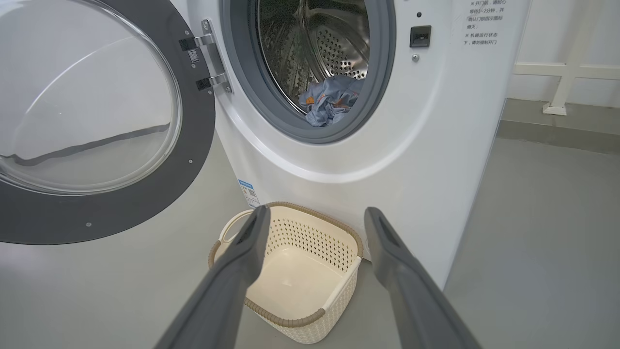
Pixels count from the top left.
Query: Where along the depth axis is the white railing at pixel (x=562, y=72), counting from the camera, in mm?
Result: 741mm
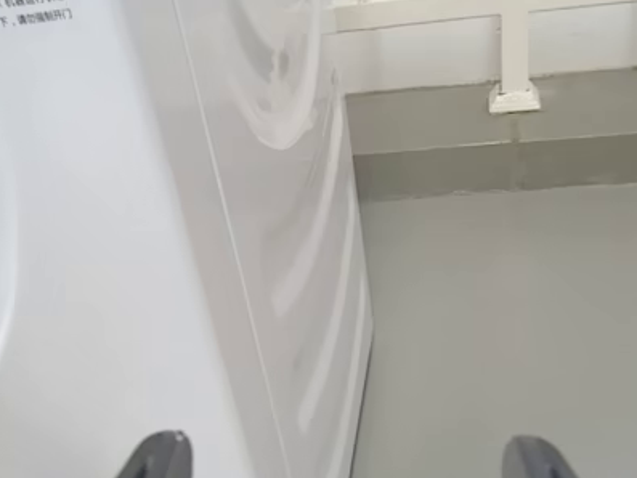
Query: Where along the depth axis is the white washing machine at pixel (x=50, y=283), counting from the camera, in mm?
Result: 347mm
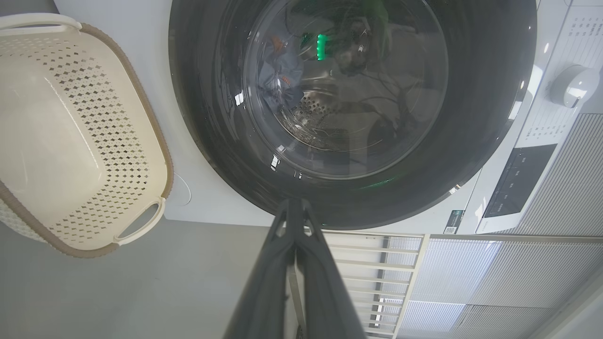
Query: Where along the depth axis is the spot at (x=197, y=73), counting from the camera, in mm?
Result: 310mm
